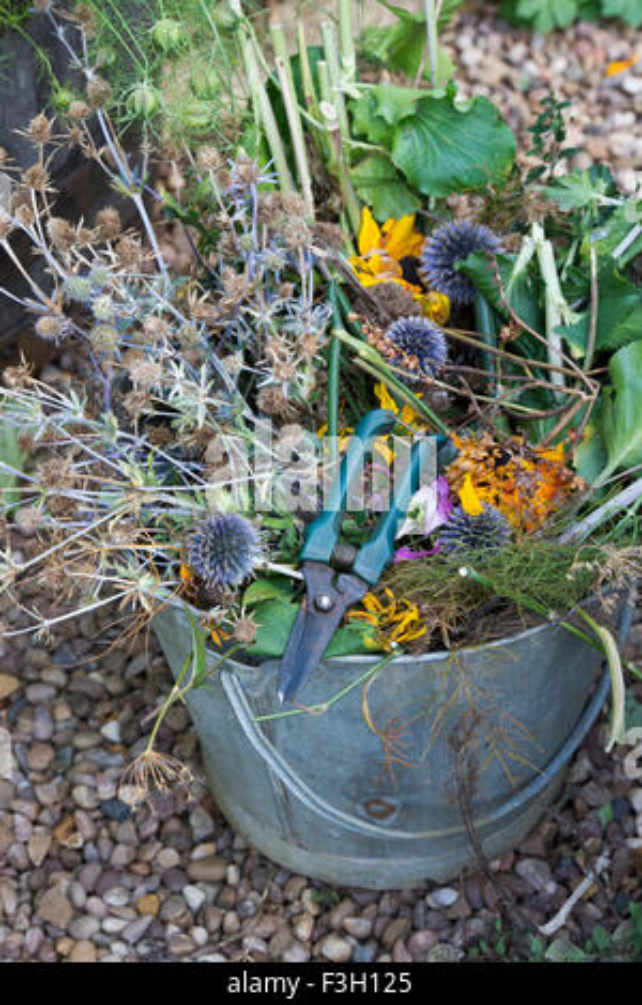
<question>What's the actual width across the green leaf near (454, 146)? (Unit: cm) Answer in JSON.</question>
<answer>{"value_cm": 6.8}</answer>
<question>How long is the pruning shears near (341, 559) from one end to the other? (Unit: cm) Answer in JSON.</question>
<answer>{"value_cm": 17.5}</answer>
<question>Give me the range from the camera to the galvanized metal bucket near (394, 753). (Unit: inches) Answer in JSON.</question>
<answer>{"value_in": 41.5}</answer>
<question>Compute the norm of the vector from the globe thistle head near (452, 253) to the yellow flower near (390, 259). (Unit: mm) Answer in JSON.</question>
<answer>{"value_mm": 52}</answer>
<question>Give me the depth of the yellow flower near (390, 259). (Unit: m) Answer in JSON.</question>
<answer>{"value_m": 1.129}</answer>
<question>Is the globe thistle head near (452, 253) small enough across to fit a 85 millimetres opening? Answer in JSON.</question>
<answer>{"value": true}</answer>
